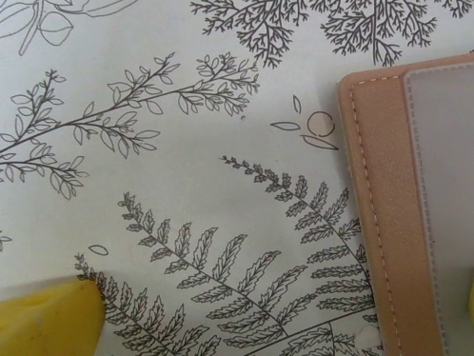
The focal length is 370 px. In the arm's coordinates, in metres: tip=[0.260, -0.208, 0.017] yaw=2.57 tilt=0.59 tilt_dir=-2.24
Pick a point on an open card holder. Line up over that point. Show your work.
Open card holder: pixel (384, 217)
Spot straight below the gripper: (283, 292)
Gap right in the picture: about 0.027 m
Gap up in the picture: about 0.020 m
Picture right, in the arm's axes = (cos(yaw), sin(yaw)) = (cos(2.57), sin(2.57)) = (-0.841, 0.541)
Picture up, in the arm's axes = (-sin(yaw), cos(yaw)) = (-0.541, -0.841)
Move = gap right * picture right + gap up * picture up = 0.027 * (-0.841, 0.541) + 0.020 * (-0.541, -0.841) = (-0.034, -0.002) m
New position = tip + move = (0.260, -0.208) + (-0.034, -0.002) = (0.226, -0.210) m
Length of the move = sqrt((-0.034)^2 + (-0.002)^2) = 0.034 m
Lined up already (within 0.02 m)? 0.034 >= 0.02, so no
